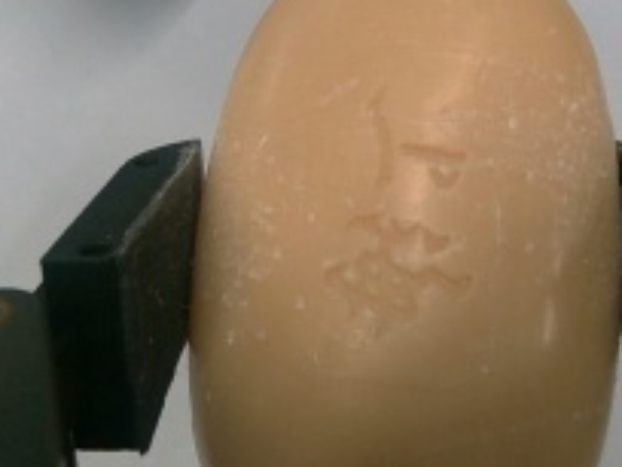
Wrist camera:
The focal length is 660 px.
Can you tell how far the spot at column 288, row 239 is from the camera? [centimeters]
about 7.9 cm

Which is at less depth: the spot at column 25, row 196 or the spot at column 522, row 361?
the spot at column 522, row 361

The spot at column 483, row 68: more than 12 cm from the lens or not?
nope

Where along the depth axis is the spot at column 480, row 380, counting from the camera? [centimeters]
about 7.4 cm

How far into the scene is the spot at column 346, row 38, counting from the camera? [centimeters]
about 8.7 cm

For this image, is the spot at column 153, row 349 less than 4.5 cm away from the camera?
nope

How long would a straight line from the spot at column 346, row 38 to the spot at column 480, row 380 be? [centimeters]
about 4.7 cm

